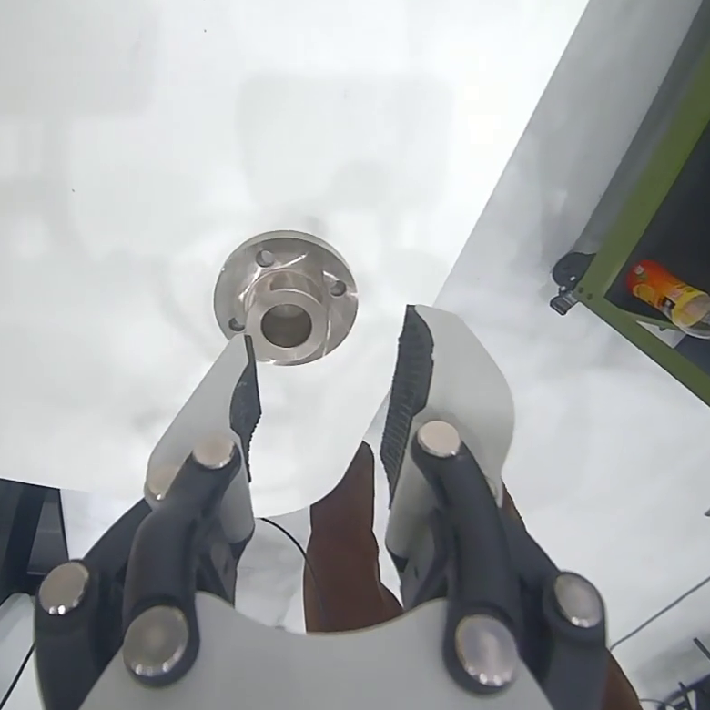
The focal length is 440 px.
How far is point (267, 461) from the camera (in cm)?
22.6
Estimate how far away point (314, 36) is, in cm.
13.1
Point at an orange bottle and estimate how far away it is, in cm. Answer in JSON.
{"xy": [682, 307], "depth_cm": 66.5}
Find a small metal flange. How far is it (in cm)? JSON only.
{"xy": [282, 311], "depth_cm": 15.6}
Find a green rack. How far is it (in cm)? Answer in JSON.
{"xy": [686, 109], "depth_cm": 62.5}
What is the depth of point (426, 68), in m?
0.138
